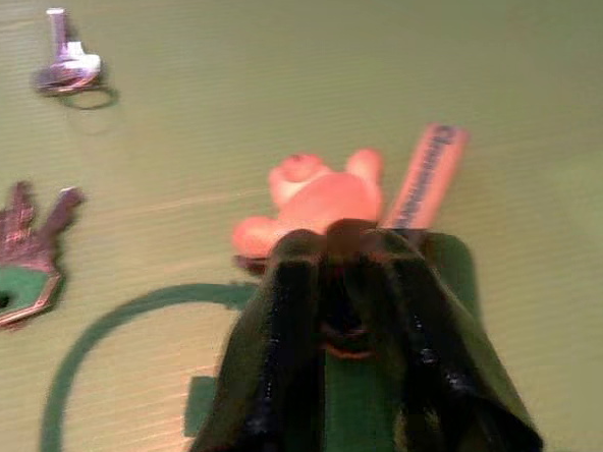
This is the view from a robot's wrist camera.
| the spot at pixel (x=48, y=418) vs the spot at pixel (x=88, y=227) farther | The spot at pixel (x=88, y=227) |
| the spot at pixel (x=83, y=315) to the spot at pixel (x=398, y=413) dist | 9.7 centimeters |
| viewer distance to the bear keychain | 11.9 centimeters |
